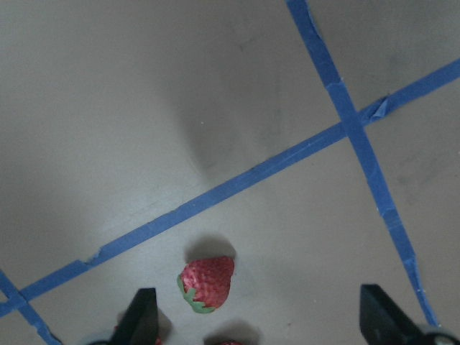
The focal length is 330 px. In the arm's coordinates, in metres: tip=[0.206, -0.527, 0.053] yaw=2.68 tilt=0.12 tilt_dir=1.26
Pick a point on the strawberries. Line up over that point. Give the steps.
Strawberries: pixel (206, 282)
Where the gripper would land: (249, 244)
Gap right in the picture ≈ -0.026 m
Gap up in the picture ≈ -0.011 m
Picture right, in the arm's axes = (cos(yaw), sin(yaw)) = (cos(2.68), sin(2.68)) = (-0.895, 0.445)
Picture up, in the arm's axes = (-sin(yaw), cos(yaw)) = (-0.445, -0.895)
Move = gap right × picture right + gap up × picture up = -0.026 × (-0.895, 0.445) + (-0.011) × (-0.445, -0.895) = (0.028, -0.002) m
Target = tip + move = (0.206, -0.527) + (0.028, -0.002) = (0.234, -0.529) m
Length of the move = √(0.028² + (-0.002)²) = 0.028 m
Lined up before the move (within 0.02 m)? 0.028 ≥ 0.02, so no
